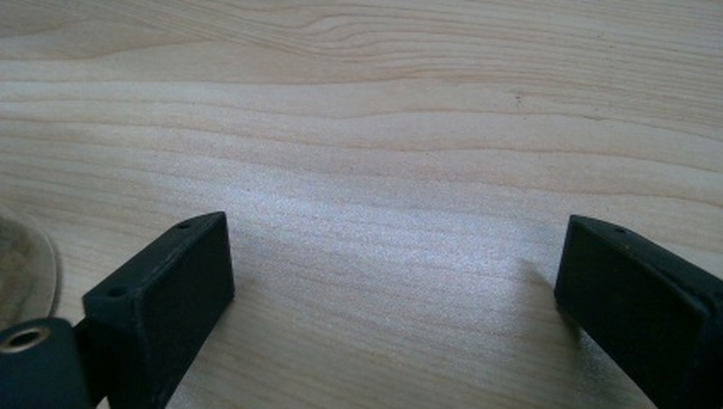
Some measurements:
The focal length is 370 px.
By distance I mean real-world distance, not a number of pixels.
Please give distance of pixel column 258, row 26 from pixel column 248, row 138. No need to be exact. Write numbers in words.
two inches
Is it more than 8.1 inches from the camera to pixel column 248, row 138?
no
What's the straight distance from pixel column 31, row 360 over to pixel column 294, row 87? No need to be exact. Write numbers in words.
four inches
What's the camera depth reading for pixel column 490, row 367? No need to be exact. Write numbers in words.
four inches
